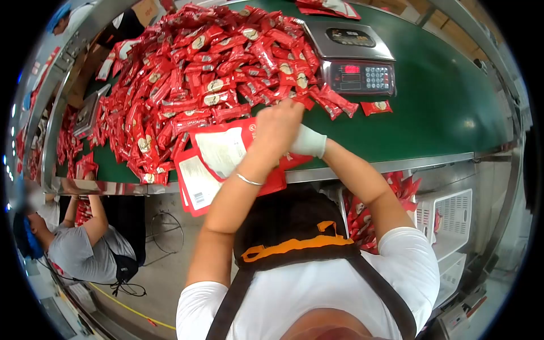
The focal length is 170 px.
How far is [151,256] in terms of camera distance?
43.16 inches

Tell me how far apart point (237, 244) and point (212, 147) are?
35.0 centimetres

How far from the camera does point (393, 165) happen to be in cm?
52.1

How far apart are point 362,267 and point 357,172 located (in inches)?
8.28

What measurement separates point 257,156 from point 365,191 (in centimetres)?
25.9

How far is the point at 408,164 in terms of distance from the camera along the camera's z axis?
0.518 meters

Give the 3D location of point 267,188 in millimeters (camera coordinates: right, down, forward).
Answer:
(-9, 52, 483)

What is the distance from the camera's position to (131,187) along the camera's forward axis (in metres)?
0.522

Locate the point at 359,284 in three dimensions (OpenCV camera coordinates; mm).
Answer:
(121, 157, 178)

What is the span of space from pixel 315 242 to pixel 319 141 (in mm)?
202

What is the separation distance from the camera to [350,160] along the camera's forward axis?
0.353 m

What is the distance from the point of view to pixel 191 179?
1.670 feet

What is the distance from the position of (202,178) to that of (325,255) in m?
0.426

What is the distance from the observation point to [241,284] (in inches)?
8.85

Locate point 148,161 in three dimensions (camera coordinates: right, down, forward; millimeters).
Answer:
(-400, -29, 468)

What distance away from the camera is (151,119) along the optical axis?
485mm

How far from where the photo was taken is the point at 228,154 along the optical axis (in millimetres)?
389

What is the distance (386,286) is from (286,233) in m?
0.353
